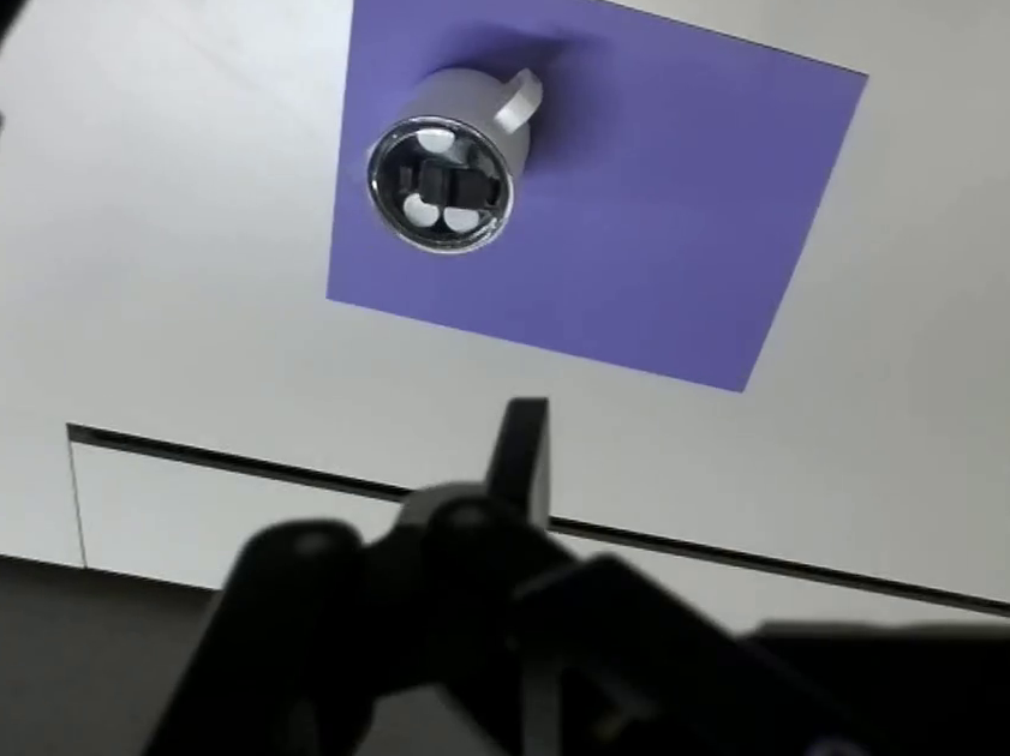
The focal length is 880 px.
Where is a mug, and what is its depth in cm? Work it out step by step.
Position in the image: (453, 148)
Edges: (421, 247), (474, 71)
Size in the image = √((474 − 421)² + (247 − 71)²) = 184 px
Actual size ≈ 11.4 cm
Depth = focal length × actual size / size in the image = 880 × 11.4 / 184 = 54.5 cm
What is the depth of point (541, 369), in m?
0.700
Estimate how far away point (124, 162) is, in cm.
60.9
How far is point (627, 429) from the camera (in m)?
0.733
